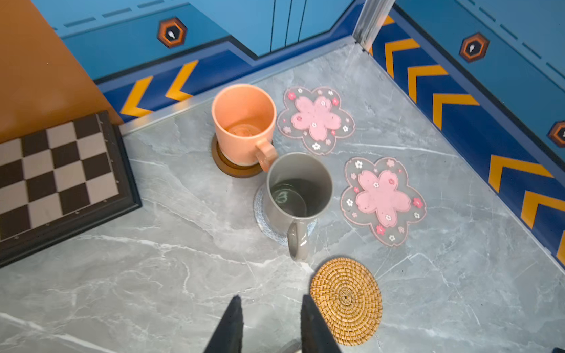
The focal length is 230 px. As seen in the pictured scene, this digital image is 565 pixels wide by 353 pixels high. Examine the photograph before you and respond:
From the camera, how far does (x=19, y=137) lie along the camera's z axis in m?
0.325

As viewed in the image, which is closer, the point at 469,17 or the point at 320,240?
the point at 320,240

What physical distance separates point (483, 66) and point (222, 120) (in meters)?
0.482

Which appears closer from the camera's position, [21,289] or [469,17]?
[21,289]

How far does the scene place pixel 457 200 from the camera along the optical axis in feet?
1.419

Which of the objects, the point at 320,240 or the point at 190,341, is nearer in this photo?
the point at 190,341

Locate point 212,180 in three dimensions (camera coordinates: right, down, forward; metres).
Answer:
(-0.119, 0.006, 0.380)

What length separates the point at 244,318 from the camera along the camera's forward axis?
311 millimetres

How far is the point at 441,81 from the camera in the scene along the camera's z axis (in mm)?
508

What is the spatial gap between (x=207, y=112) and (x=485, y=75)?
0.523 metres

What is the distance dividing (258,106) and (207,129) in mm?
120

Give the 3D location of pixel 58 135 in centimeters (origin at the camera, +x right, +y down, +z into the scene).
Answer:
(-34.5, -5.8, 33.2)

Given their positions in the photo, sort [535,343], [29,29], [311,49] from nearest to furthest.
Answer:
[29,29]
[535,343]
[311,49]

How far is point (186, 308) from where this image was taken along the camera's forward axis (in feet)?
1.002

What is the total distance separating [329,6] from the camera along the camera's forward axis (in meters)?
0.491

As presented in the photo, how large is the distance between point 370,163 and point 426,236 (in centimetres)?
14.7

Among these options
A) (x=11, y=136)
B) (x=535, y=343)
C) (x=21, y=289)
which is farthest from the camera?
(x=535, y=343)

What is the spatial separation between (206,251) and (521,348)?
1.587 feet

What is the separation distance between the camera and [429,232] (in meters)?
0.400

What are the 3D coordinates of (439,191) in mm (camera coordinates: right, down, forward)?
(289, 25, 435)

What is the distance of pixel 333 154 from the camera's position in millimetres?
433

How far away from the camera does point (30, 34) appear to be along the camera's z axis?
255mm

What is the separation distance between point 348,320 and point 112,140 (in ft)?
1.422
